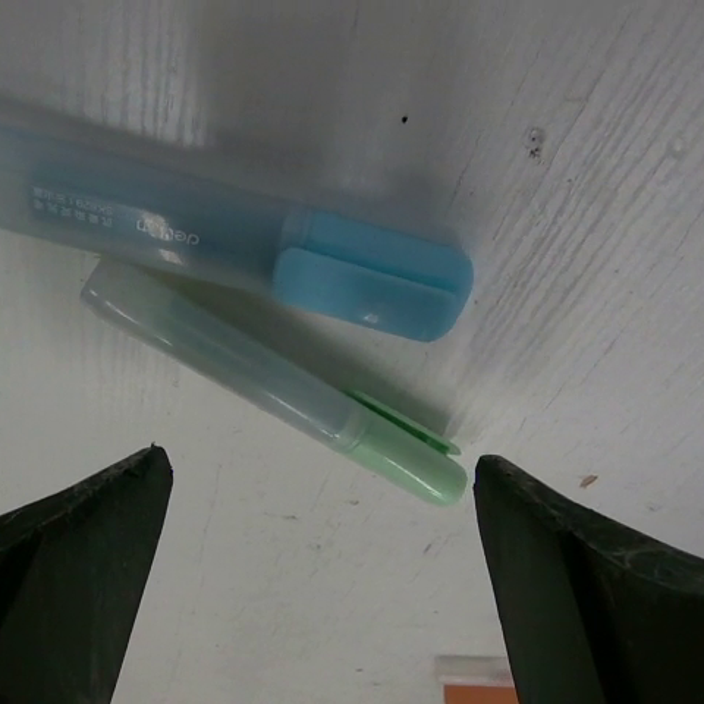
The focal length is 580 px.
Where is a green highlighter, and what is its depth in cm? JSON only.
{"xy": [238, 368], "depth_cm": 14.4}
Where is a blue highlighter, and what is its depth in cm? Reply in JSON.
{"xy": [165, 213], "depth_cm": 12.2}
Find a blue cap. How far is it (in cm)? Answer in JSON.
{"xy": [371, 286], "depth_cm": 12.5}
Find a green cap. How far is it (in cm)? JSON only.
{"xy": [411, 462], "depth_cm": 15.8}
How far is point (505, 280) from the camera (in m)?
0.15
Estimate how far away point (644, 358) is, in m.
0.17
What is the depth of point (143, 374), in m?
0.18
